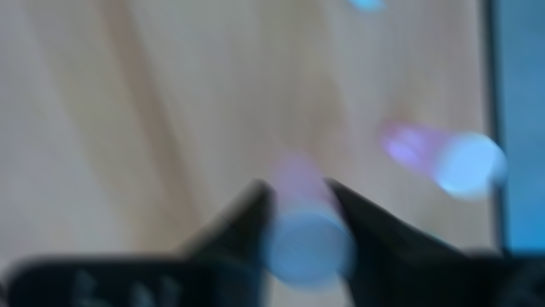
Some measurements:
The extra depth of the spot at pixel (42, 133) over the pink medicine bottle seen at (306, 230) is 0.121 m.
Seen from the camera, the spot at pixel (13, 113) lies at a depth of 0.196 m.
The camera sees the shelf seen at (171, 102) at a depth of 0.159 m.
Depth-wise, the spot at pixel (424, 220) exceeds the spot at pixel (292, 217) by 0.103 m.
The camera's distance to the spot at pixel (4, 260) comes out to 0.220 m.
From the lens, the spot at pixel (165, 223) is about 0.221 m away.
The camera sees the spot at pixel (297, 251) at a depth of 0.080 m.
